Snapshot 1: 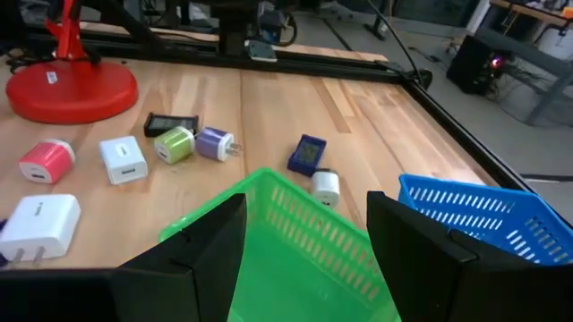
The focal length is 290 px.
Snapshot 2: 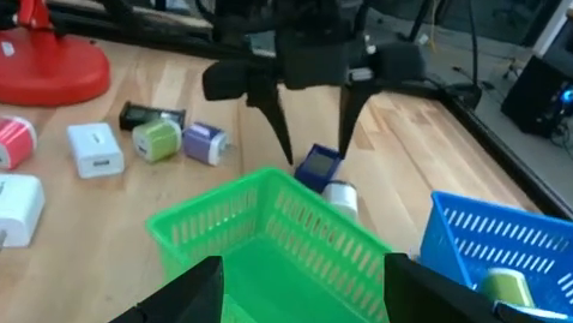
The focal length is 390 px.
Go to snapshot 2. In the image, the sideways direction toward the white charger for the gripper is left.
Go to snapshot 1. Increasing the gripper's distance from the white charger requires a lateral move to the right.
